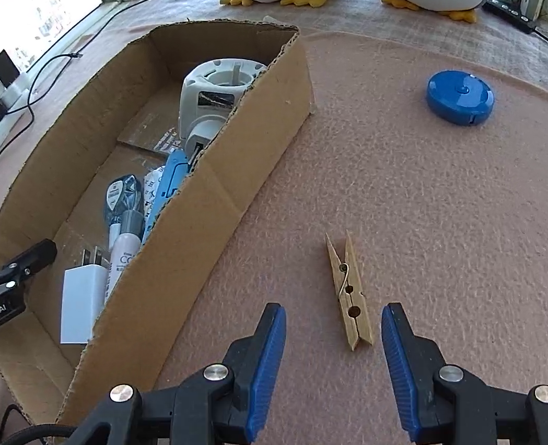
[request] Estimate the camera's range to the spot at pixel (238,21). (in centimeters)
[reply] Roughly 18.8 cm.
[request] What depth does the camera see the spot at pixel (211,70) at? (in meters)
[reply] Looks like 0.180 m.
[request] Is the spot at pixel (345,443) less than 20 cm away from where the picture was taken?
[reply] Yes
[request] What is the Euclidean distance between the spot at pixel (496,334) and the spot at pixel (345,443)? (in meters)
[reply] Looks like 0.091 m.
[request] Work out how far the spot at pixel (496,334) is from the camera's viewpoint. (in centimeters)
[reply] Roughly 12.4 cm.
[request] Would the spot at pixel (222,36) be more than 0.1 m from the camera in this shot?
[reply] Yes
